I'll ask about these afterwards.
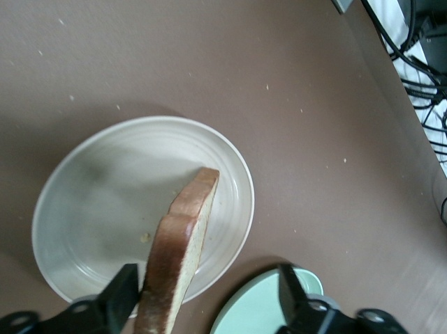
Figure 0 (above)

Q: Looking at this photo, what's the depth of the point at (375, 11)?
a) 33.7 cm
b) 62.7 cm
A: a
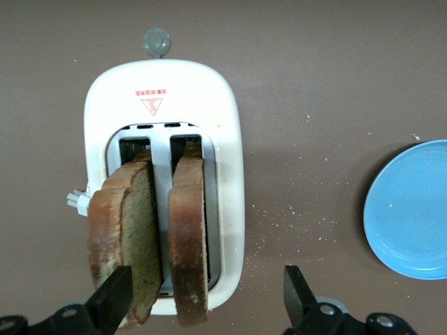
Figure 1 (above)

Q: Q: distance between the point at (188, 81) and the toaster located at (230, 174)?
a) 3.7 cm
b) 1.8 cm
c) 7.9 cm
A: c
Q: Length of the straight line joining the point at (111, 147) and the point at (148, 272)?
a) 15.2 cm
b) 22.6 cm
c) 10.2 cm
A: c
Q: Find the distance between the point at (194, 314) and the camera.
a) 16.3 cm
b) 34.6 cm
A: a
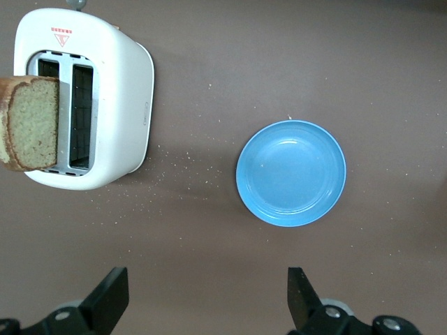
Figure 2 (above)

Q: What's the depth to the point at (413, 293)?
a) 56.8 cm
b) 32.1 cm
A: a
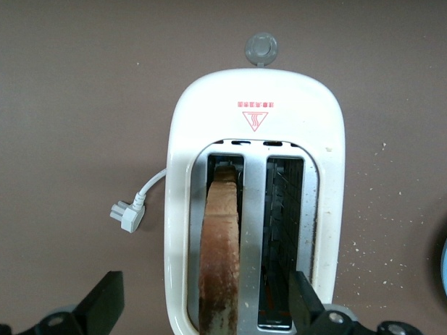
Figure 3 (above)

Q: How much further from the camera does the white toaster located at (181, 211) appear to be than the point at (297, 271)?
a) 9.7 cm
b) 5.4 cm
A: b
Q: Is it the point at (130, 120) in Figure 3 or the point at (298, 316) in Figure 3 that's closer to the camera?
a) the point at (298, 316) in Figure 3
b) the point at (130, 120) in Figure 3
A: a
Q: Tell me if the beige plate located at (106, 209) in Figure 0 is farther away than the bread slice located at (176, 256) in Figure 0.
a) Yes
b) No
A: a
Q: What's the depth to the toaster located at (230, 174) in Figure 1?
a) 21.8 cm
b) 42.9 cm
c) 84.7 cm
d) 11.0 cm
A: a
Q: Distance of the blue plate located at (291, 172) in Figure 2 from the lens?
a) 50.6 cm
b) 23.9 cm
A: a
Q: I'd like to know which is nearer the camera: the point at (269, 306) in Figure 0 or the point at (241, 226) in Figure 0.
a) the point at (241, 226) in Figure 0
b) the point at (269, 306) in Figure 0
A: a
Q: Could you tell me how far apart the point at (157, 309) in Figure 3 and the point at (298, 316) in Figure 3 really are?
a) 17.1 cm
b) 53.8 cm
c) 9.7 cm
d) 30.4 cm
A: d
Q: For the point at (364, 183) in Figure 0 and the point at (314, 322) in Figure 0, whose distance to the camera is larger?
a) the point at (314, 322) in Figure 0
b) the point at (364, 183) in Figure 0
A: b
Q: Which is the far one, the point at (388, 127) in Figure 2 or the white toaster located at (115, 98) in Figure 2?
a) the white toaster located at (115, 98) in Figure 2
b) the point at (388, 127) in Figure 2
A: b
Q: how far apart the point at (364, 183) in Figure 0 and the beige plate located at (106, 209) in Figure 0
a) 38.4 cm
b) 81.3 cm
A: a
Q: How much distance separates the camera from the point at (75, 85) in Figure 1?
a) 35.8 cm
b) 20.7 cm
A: a
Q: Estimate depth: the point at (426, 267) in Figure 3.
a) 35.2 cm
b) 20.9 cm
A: a
